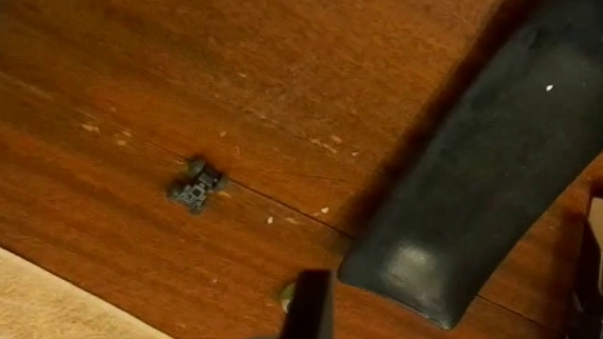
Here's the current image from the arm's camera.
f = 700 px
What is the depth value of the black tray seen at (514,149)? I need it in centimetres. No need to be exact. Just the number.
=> 44
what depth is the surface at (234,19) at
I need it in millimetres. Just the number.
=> 427
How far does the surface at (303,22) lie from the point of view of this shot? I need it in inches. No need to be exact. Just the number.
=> 17
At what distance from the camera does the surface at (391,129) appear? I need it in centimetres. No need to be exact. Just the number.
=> 46
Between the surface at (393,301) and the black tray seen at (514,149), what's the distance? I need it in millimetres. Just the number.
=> 138
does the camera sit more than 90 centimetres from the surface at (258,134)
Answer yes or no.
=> no
